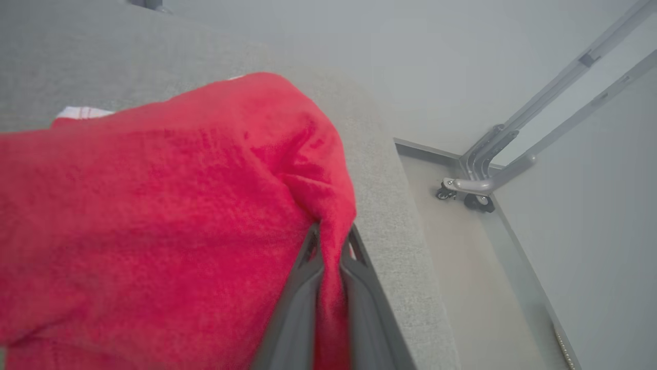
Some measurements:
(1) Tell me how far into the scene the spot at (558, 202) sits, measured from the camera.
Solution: About 0.647 metres
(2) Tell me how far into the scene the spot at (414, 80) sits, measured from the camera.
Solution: About 0.665 metres
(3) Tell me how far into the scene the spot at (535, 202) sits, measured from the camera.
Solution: About 0.702 metres
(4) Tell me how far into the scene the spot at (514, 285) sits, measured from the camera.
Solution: About 0.757 metres
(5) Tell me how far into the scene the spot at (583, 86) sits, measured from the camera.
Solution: About 0.694 metres
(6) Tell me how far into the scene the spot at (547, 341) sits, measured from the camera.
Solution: About 0.655 metres
